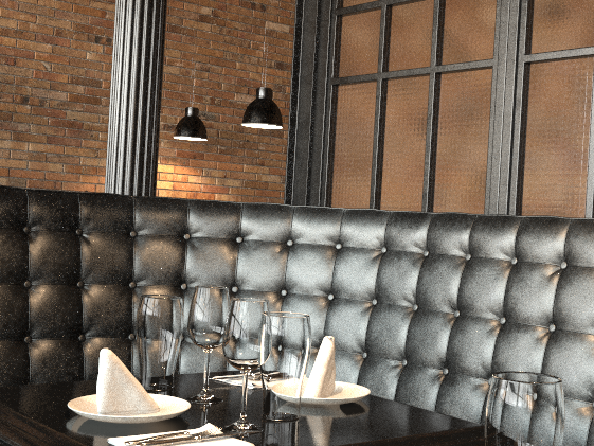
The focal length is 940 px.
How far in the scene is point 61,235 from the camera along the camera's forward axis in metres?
3.13

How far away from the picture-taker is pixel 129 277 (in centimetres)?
323

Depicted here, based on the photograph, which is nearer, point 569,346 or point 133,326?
point 569,346

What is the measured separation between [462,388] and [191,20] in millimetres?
6377

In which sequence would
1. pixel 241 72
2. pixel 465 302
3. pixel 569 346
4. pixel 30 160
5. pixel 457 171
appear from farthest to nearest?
pixel 241 72 > pixel 30 160 > pixel 457 171 > pixel 465 302 > pixel 569 346

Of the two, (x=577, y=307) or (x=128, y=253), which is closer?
(x=577, y=307)

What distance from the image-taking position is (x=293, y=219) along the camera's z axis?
3.27 m

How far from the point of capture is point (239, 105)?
8.79m

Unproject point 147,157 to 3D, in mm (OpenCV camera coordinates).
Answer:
(-587, -260, 3794)

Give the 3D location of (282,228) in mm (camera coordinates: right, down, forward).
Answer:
(-49, 18, 3268)

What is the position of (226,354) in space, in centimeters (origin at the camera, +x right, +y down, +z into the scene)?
(-13, 24, 176)

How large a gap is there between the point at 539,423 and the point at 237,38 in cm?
788

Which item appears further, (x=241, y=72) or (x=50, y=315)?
(x=241, y=72)

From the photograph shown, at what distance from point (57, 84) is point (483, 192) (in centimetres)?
521

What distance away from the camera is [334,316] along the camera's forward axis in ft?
10.2

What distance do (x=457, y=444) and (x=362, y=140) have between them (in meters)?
2.26

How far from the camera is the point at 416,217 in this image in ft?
9.84

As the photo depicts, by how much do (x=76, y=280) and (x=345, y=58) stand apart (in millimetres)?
1565

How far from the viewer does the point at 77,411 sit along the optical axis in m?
1.79

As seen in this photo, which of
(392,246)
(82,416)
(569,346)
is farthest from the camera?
(392,246)

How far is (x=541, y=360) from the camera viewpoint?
247cm

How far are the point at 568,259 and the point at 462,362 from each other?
44 centimetres

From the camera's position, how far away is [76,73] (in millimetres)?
7857
